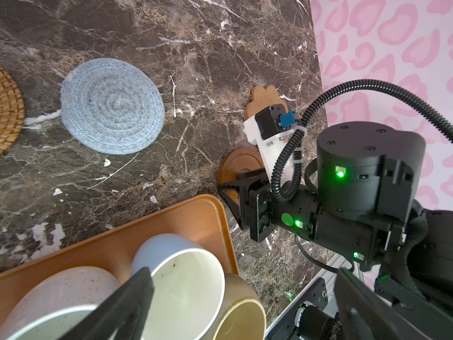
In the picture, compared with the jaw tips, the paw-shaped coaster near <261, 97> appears higher.
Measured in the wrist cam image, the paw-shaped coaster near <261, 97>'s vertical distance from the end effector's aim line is 4.0 centimeters up.
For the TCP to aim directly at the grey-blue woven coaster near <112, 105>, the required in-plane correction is 15.0 centimeters to the left and 5.0 centimeters up.
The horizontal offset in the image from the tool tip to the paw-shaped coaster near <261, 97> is 4.2 centimeters to the right.
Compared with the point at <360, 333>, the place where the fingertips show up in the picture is higher.
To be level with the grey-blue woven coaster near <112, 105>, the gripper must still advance 17.5 centimeters.
